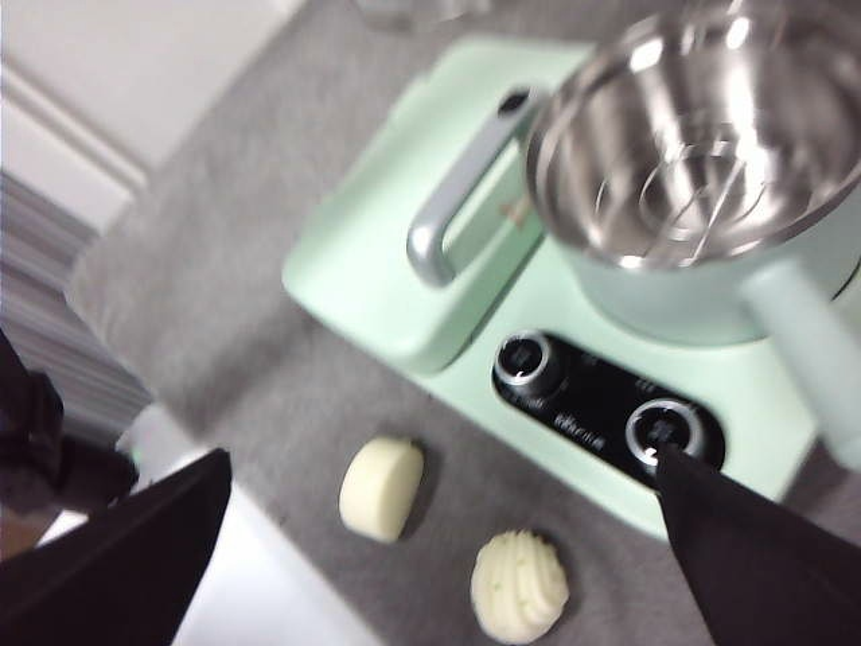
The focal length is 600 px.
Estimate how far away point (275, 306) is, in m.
0.577
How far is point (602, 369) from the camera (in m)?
0.333
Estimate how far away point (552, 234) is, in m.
0.294
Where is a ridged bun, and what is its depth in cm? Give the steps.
Pixel: (518, 587)
Edge pixels: (472, 604), (564, 569)
Size in the image = sqrt((564 - 472)^2 + (604 - 569)^2) = 98 px
Physical size ≈ 5.5 cm
Depth = focal length * physical size / size in the image = 600 * 5.5 / 98 = 33.7 cm
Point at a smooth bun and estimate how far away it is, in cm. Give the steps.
Pixel: (380, 489)
Edge pixels: (362, 535), (397, 438)
Size in the image = sqrt((397 - 362)^2 + (535 - 438)^2) = 103 px
Physical size ≈ 6.5 cm
Depth = focal length * physical size / size in the image = 600 * 6.5 / 103 = 37.9 cm
